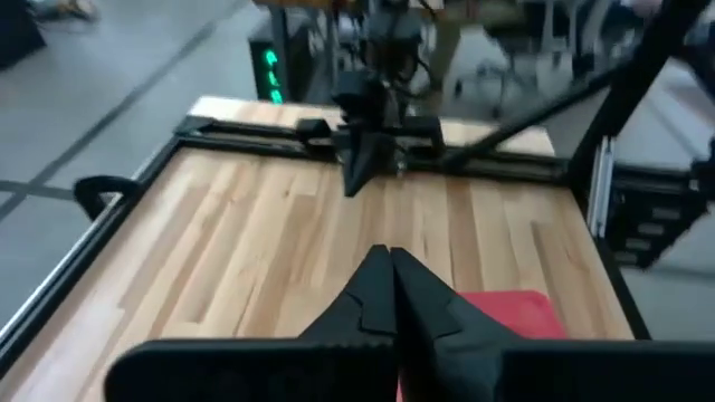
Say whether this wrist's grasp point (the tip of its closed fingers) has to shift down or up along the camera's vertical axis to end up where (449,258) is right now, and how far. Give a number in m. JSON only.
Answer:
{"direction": "down", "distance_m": 0.061}

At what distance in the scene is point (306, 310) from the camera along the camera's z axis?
1.518 feet

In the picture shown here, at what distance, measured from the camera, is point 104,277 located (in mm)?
481

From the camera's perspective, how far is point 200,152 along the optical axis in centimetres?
67.8

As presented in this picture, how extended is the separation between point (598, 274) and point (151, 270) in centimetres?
63.2

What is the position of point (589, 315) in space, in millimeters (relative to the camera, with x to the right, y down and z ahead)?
(303, 147, 473)

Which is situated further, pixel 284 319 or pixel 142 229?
pixel 142 229

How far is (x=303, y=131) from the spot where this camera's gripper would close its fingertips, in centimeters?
39.4

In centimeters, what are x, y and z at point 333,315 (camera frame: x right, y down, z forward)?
(-0.5, 2.0, 6.5)

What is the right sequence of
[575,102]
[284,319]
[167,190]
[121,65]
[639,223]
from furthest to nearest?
1. [121,65]
2. [639,223]
3. [167,190]
4. [575,102]
5. [284,319]

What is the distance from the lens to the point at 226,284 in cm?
48.5

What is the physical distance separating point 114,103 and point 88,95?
0.22 meters

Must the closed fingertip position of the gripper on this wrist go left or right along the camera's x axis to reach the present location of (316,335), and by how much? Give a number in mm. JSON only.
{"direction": "left", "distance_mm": 17}

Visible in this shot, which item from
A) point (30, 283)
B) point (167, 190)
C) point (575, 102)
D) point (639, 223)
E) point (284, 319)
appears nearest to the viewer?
point (284, 319)

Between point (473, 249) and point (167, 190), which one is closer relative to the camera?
point (473, 249)

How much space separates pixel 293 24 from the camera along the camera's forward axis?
1701mm

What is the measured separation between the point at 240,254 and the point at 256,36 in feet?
5.46

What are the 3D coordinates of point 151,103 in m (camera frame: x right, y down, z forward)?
(-1.401, -0.679, 2.413)

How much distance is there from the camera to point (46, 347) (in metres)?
0.41

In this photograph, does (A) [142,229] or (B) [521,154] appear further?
(B) [521,154]

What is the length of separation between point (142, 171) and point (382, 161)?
0.42 metres

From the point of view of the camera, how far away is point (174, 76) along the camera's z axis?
105.51 inches

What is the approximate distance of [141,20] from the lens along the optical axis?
132.57 inches

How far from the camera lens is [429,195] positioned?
24.48 inches

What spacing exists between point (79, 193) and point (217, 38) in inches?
121.66

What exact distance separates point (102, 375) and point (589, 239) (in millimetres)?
682

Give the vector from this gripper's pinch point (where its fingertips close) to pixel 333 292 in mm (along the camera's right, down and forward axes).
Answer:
(-45, 98, 374)
